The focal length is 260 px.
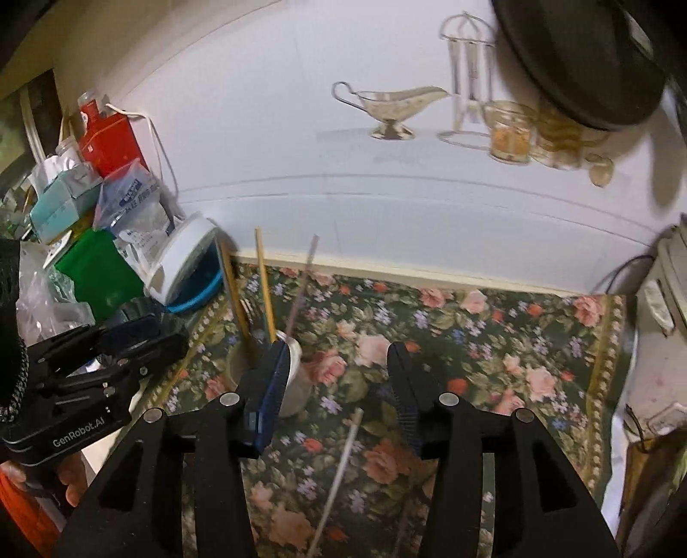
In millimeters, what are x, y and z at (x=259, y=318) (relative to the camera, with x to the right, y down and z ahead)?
(-136, 61, 453)

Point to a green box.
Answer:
(98, 271)

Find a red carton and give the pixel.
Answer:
(107, 137)

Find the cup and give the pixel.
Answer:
(291, 377)

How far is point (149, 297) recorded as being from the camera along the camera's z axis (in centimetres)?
43.7

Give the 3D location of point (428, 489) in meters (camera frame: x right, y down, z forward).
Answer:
(0.107, 0.238, 0.223)

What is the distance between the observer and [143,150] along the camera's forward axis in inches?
15.92

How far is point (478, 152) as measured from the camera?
0.25 metres

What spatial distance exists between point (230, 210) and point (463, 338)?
46.0cm

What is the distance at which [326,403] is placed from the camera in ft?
1.07

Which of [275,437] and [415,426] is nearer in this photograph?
[415,426]

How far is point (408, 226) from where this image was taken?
36.3 cm

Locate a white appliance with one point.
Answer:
[661,334]

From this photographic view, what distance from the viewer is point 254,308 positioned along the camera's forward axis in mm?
472

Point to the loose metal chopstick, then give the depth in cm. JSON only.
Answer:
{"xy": [338, 468], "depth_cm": 26.2}

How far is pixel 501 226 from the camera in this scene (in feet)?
0.99

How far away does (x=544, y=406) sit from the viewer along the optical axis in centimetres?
24.9

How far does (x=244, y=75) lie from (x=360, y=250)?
0.33 meters

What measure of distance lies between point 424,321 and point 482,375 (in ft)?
0.41

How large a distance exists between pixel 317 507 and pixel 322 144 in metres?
0.46

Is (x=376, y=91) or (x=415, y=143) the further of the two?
(x=415, y=143)

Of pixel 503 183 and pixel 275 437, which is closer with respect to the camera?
pixel 503 183
